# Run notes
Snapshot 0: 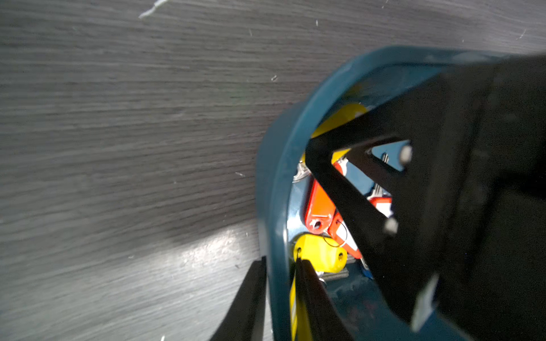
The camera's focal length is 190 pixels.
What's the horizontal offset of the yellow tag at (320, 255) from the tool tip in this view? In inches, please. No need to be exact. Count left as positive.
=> -1
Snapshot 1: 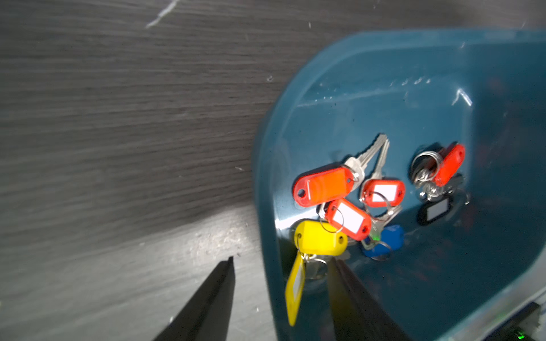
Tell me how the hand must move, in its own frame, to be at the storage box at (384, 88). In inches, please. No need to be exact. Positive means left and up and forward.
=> (-3, 3, 4)
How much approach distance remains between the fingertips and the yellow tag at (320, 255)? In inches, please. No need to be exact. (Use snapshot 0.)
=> 1
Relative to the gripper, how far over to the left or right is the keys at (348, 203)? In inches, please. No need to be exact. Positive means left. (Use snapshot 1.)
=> -2
